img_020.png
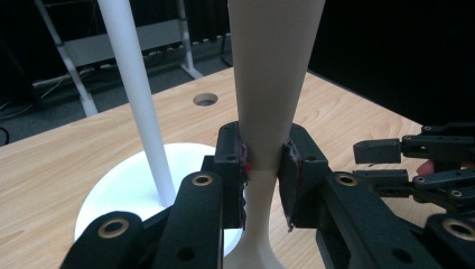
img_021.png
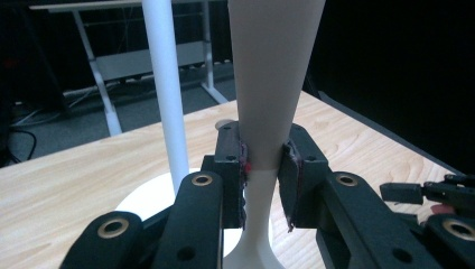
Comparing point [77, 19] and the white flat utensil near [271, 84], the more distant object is point [77, 19].
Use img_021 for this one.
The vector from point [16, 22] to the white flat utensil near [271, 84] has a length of 169.5 cm.
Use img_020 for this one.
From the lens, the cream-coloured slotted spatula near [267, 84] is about 6.6 cm away.
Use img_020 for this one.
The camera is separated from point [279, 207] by 29.9 cm.
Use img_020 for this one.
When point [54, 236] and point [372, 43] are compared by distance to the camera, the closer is point [54, 236].
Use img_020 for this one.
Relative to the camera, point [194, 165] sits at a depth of 34.2 cm.
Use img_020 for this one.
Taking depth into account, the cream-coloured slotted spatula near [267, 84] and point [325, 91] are 48.0 cm apart.
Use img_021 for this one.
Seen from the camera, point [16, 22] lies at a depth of 121.5 cm.
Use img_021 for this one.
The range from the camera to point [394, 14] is 122.5 cm.
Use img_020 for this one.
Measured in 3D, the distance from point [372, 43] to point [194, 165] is 136.2 cm.
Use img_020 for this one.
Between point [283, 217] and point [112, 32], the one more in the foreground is point [112, 32].
